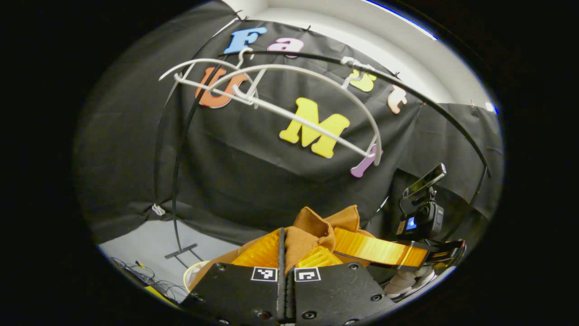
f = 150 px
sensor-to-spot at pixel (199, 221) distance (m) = 0.935
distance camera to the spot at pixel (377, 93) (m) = 0.713
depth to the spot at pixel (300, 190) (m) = 0.899
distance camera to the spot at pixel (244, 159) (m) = 0.836
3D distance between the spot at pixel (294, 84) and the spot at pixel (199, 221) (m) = 1.303
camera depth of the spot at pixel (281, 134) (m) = 0.790
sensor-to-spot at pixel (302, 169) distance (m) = 0.855
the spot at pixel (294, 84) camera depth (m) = 0.707
